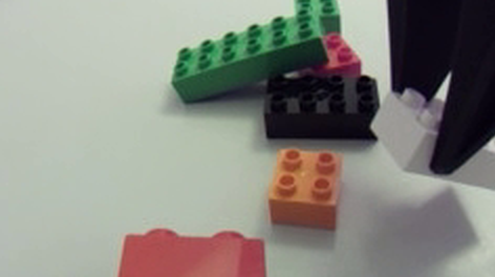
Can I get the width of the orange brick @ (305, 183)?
About 1.2 inches.

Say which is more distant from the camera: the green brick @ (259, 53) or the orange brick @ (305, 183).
The green brick.

